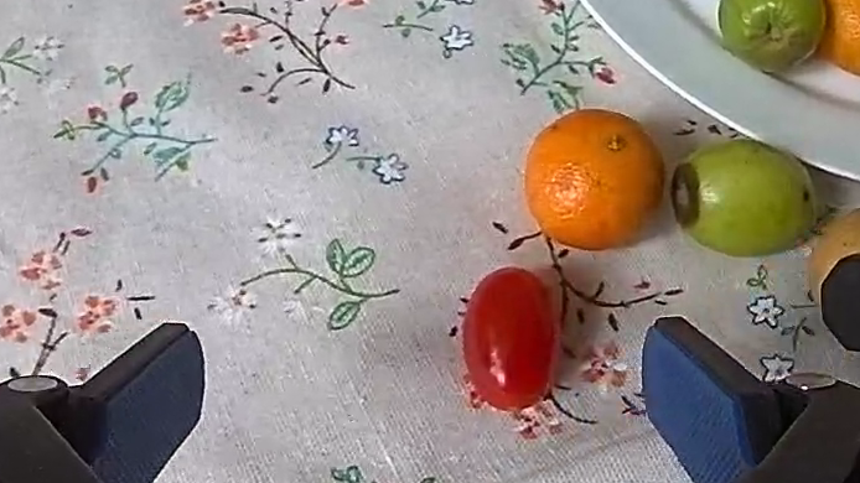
### Given the fruit near <740, 196> and the floral cloth, return the one farther from the camera.
Options: the fruit | the floral cloth
the floral cloth

### Please tell me how long the red cherry tomato near <506, 323> is.
Options: 96 mm | 54 mm | 17 mm | 31 mm
31 mm

### How much jaw opening does the red cherry tomato near <506, 323> require, in millimeters?
20 mm

### Range to the red cherry tomato near <506, 323>?
Options: 94 mm | 48 mm | 187 mm | 371 mm
187 mm

